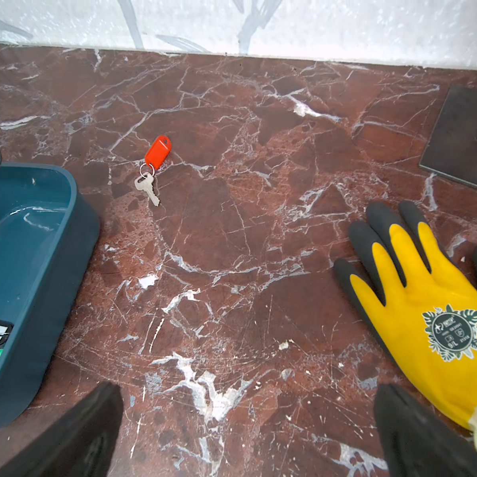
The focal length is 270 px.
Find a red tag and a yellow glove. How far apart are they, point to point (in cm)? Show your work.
Red tag: pixel (159, 151), depth ~ 35.6 cm
Yellow glove: pixel (464, 355), depth ~ 21.1 cm
Offset across the image ~ 34.8 cm
Depth offset = 35.6 - 21.1 = 14.5 cm
Total distance = sqrt(offset across the image**2 + depth offset**2) = sqrt(34.8**2 + 14.5**2) = 37.7 cm
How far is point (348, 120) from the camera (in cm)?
35.9
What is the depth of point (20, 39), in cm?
56.0
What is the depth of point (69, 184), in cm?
28.9
